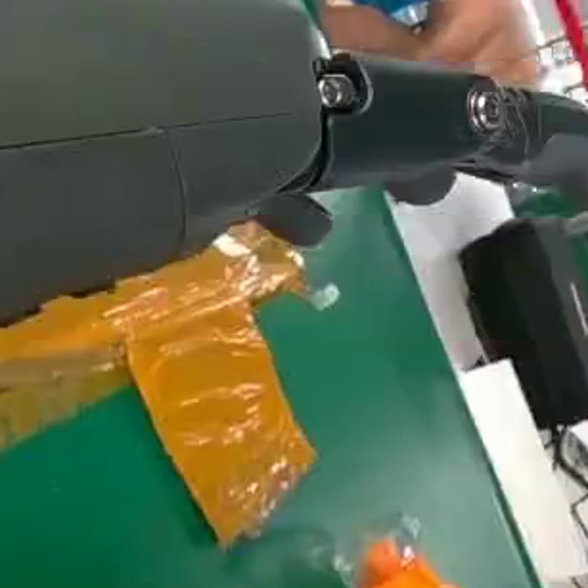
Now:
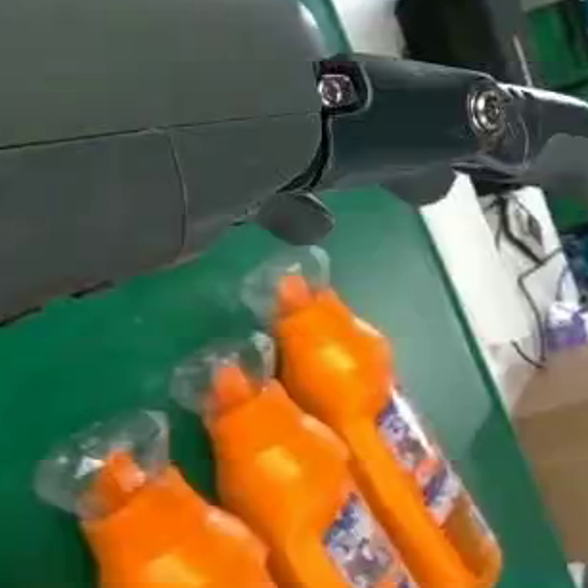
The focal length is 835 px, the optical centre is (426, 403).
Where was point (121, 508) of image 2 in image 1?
out of view
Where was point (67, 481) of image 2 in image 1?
out of view
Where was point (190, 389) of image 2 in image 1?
out of view
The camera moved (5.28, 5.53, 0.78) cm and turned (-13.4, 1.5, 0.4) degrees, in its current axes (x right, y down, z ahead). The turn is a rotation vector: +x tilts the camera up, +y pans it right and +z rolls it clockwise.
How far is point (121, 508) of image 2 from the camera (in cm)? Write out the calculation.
In image 1: out of view, so can't triangulate
Depth: about 44.5 cm
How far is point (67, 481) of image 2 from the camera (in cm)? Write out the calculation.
In image 1: out of view, so can't triangulate
Depth: about 44.0 cm
